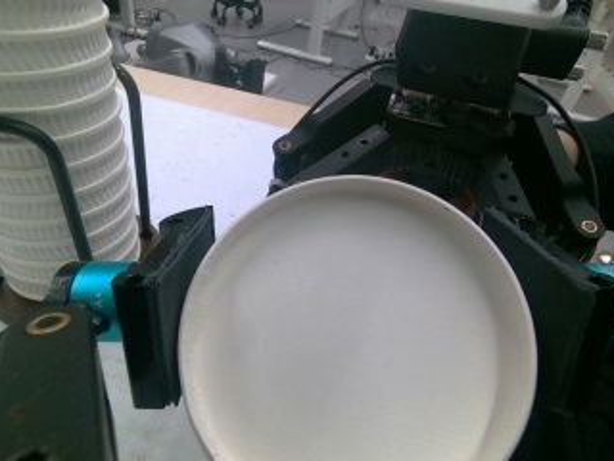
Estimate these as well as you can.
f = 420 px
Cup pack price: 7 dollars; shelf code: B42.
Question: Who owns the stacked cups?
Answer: I can't tell who owns them from the photo.

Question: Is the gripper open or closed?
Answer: Partly open, gripping something

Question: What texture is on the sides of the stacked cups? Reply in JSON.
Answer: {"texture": "vertical ribs"}

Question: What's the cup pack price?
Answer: The cup pack price is 7 dollars.

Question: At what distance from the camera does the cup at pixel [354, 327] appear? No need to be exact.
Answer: Roughly 3 inches from the viewpoint.

